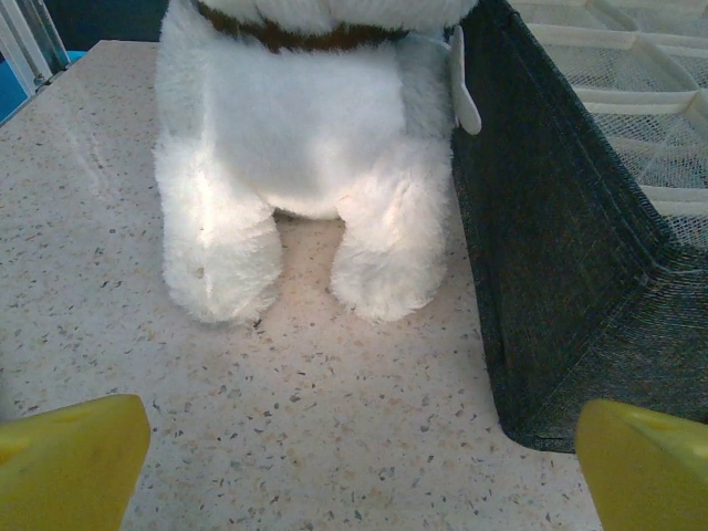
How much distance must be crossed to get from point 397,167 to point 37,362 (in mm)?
175

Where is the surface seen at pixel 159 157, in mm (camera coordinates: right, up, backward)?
(-74, 41, -164)

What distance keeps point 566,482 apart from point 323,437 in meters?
0.092

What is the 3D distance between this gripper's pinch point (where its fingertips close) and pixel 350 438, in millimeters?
81

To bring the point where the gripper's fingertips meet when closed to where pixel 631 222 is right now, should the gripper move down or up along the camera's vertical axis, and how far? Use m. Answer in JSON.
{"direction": "up", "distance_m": 0.044}

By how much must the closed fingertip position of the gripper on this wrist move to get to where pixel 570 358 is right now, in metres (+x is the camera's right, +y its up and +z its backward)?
(0.062, 0.007, -0.032)

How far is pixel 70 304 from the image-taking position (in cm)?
20.8

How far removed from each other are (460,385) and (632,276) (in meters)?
0.099

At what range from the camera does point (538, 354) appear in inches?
5.76

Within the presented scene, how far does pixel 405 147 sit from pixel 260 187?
0.056 metres

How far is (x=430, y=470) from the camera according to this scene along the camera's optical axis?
15.9 cm

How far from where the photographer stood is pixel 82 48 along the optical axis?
1.414ft

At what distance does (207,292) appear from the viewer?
182 mm

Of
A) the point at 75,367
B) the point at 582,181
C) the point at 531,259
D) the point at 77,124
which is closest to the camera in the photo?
the point at 582,181

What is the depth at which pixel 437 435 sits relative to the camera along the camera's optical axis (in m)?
0.169

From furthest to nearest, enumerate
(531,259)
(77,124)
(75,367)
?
(77,124) > (75,367) > (531,259)

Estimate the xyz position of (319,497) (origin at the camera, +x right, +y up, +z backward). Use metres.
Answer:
(-0.012, -0.083, -0.153)

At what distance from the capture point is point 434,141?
0.156 m

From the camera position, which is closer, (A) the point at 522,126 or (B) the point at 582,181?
(B) the point at 582,181

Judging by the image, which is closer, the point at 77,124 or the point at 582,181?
the point at 582,181

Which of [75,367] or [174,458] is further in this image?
[75,367]

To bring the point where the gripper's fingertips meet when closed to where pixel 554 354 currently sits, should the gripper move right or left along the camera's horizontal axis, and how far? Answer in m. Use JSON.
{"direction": "right", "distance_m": 0.061}

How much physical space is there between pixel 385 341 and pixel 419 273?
0.036 metres

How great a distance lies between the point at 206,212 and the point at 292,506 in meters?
0.112

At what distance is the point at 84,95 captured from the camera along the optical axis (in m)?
0.350

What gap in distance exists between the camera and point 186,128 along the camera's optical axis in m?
0.150

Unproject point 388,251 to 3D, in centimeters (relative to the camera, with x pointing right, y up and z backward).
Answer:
(1.5, 0.6, -18.1)
